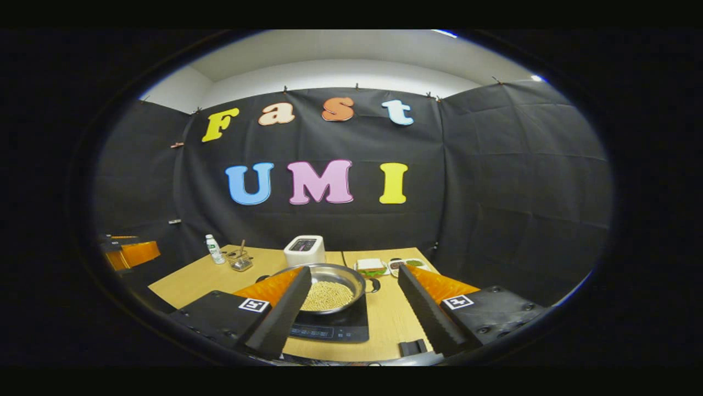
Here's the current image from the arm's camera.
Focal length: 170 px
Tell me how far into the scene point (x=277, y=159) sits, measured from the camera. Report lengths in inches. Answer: Approximately 32.6 in.
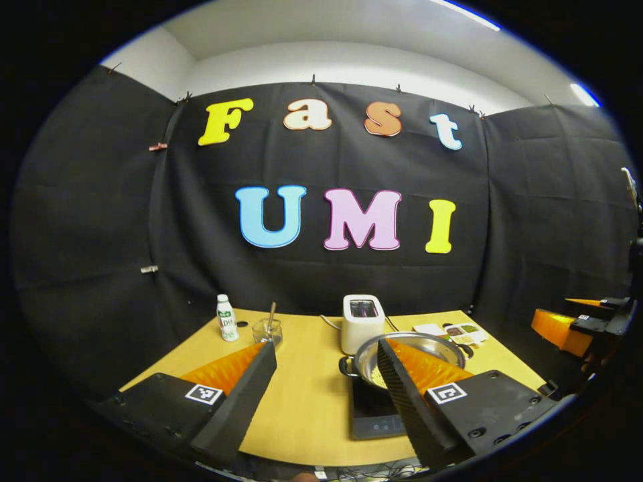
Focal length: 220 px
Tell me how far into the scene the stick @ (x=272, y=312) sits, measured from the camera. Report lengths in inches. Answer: Approximately 28.5 in.
